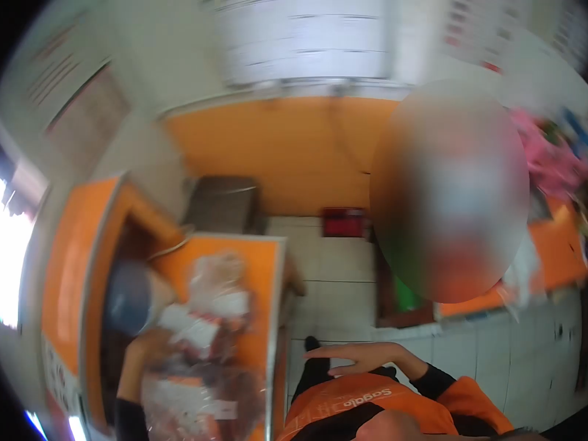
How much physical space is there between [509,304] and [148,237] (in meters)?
1.21

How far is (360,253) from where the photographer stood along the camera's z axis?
1.43 meters

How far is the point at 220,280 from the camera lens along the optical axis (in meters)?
0.52

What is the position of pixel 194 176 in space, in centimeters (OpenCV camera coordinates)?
(-57.1, -24.7, 118.3)

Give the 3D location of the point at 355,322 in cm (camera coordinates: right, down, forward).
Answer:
(39.3, 67.7, 133.7)

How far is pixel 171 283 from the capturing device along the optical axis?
1.785ft

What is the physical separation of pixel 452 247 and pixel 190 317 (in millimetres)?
710

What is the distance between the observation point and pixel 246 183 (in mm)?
1238

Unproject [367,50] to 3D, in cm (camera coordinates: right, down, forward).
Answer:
(23.3, -57.7, 57.0)

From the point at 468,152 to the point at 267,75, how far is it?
736 millimetres

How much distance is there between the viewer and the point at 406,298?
1.08 meters

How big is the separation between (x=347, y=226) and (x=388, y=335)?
0.82 meters

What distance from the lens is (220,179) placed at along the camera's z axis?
1.21 meters

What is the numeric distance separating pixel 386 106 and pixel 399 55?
211mm

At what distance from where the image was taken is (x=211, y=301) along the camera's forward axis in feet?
1.62

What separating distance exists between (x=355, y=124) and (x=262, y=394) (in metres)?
0.99

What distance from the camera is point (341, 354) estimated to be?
34.4 cm

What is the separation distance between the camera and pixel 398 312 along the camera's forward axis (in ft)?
3.73
